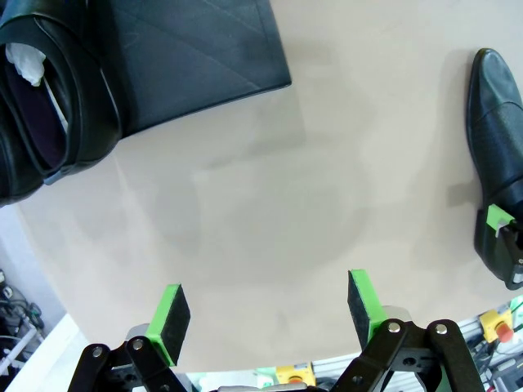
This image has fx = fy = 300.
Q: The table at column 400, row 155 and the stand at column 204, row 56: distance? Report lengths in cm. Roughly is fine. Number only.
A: 23
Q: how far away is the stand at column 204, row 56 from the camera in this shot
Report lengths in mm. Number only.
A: 217
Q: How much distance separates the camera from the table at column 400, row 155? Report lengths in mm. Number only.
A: 302
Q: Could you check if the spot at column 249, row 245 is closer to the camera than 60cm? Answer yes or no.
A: yes
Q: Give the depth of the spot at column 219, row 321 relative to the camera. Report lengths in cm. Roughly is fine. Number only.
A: 40
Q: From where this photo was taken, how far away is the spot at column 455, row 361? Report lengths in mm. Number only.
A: 68
